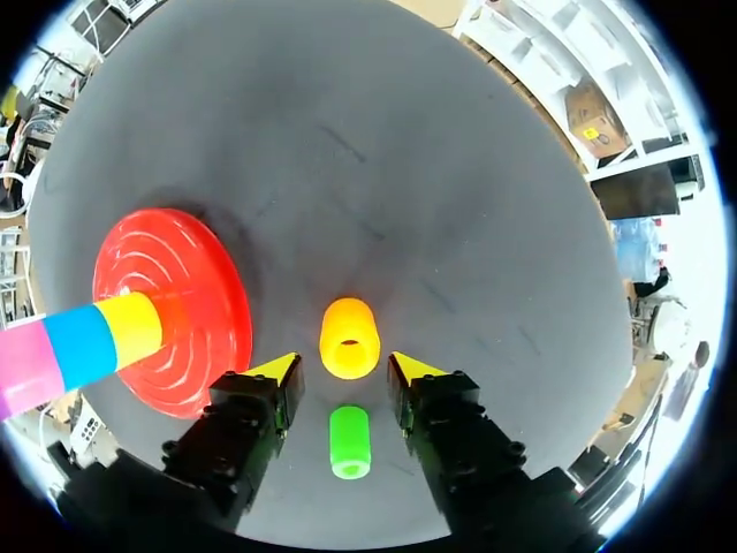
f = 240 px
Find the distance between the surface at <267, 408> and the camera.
around 6.8 cm

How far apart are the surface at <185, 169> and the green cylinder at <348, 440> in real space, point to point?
around 22.3 cm

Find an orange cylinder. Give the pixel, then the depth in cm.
<348, 336>, 10.6 cm

